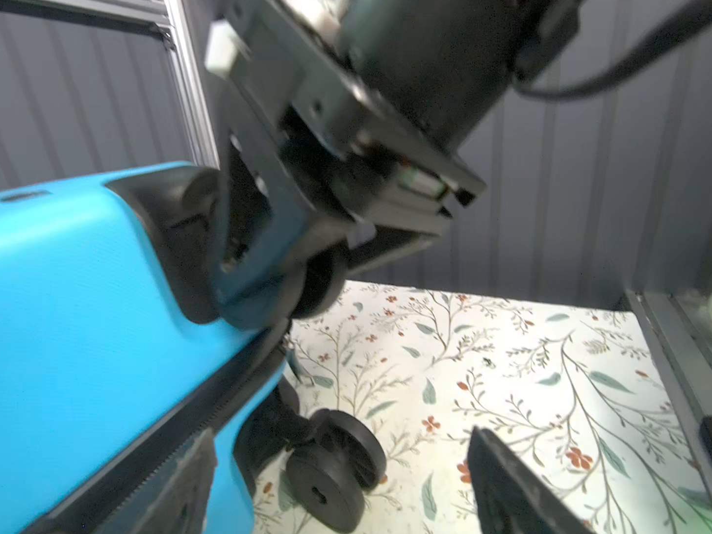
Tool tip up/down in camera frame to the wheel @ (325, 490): down
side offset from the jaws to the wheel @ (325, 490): left by 8 millimeters
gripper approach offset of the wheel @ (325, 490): 65 millimeters
